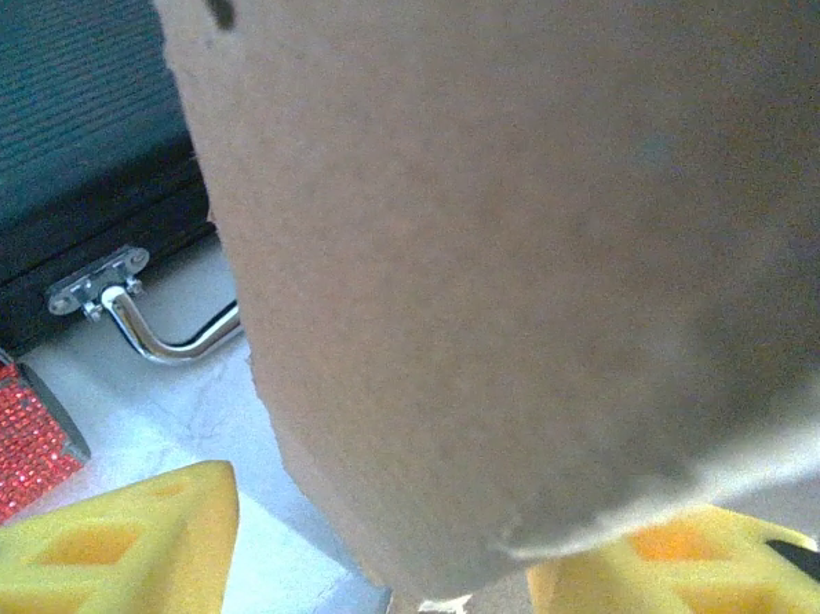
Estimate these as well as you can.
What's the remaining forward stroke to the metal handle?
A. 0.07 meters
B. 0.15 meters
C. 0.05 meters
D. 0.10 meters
D. 0.10 meters
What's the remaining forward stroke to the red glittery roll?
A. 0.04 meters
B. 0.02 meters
A. 0.04 meters
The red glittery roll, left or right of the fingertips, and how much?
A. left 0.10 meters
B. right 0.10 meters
A. left 0.10 meters
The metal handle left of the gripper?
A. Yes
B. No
A. Yes
